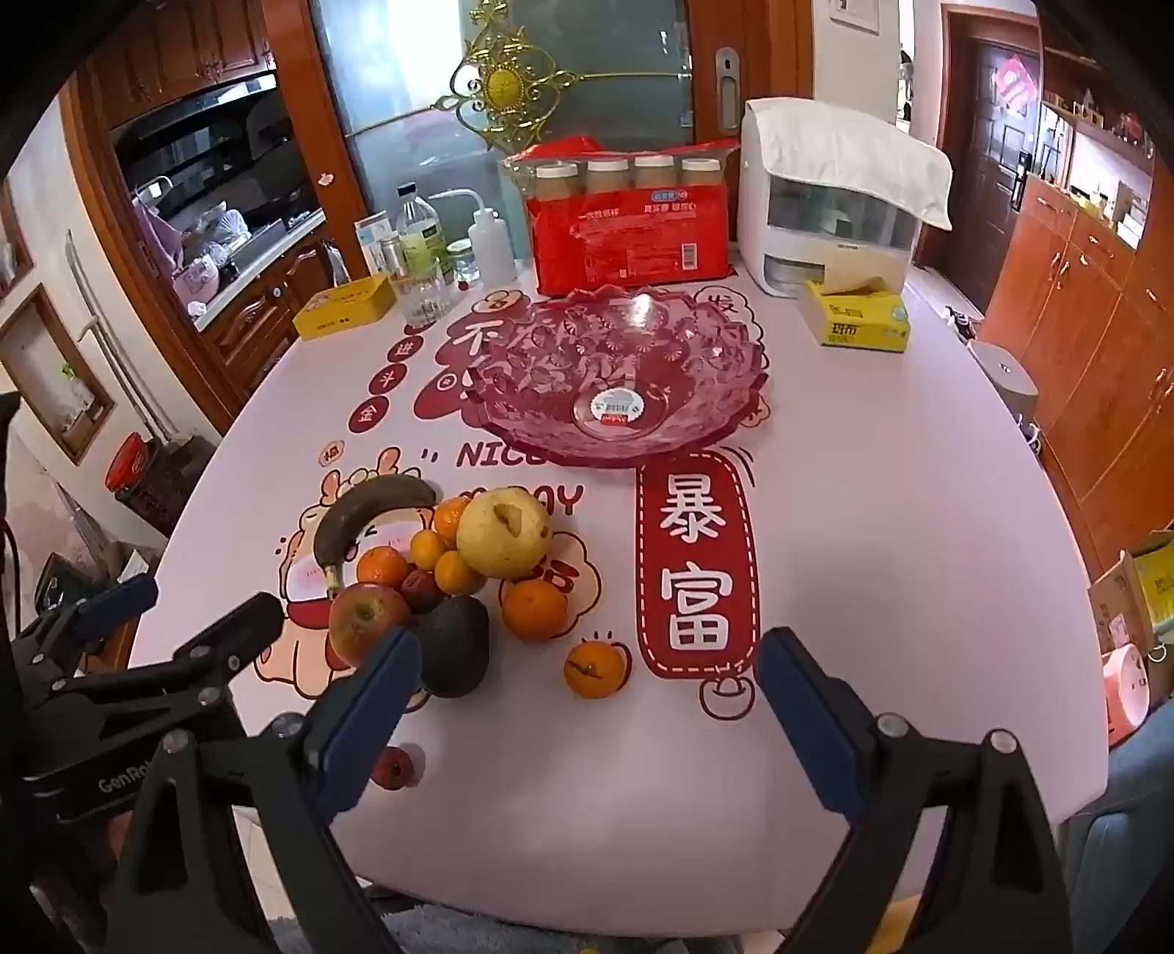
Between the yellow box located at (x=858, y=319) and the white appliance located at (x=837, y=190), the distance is 0.184 m.
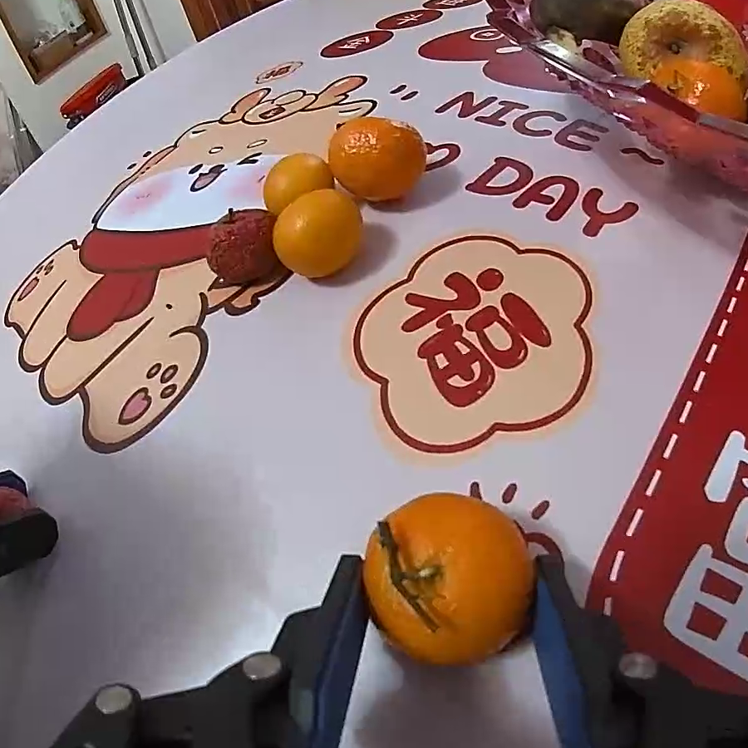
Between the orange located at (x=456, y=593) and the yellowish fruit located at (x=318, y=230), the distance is 0.132 m.
